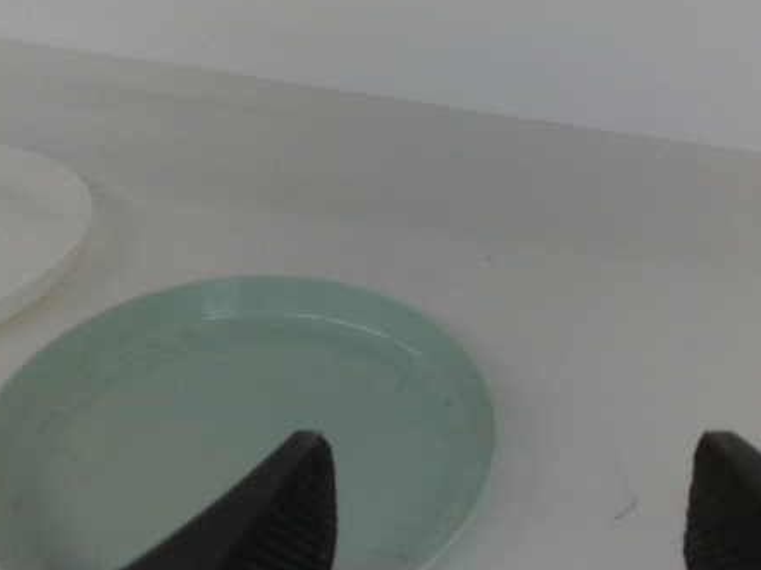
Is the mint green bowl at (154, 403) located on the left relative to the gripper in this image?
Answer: yes
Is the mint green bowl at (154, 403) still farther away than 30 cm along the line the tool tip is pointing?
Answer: no
